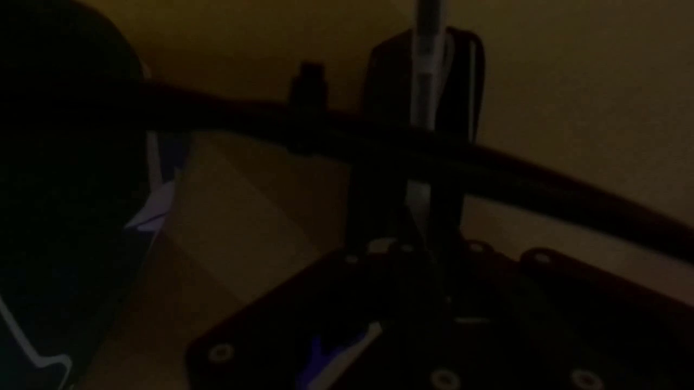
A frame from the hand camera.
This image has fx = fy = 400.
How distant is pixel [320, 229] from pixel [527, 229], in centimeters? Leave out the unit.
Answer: 17.8
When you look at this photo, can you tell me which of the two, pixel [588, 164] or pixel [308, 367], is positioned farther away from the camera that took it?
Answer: pixel [588, 164]
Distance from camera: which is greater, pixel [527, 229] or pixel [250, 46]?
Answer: pixel [527, 229]
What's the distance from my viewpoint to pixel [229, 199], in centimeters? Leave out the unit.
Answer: 30.0
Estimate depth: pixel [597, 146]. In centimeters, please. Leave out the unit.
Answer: 33.9
